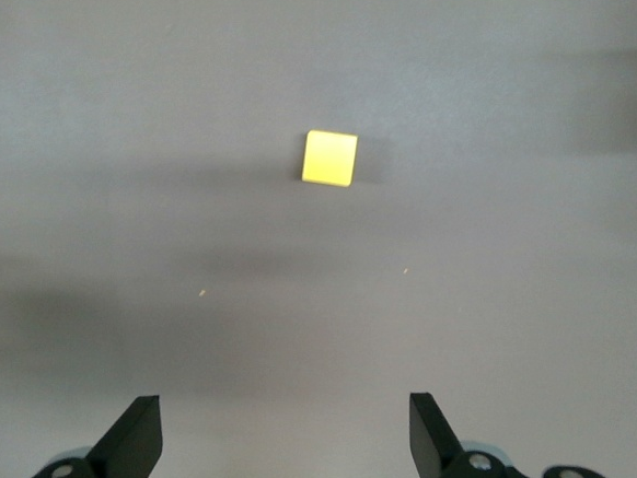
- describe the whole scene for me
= a yellow block sits on a plain grey surface with soft shadows across it, and there are a couple of tiny pale specks nearby. two black gripper fingers poke in from the bottom left and bottom right.
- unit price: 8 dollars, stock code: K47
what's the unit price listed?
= the unit price is 8 dollars.
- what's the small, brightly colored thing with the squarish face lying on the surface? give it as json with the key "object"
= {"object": "block"}
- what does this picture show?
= it shows a yellow block on a smooth grey surface, seen from above with black gripper fingers at the bottom edge.
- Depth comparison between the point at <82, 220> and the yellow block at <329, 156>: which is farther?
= point at <82, 220>
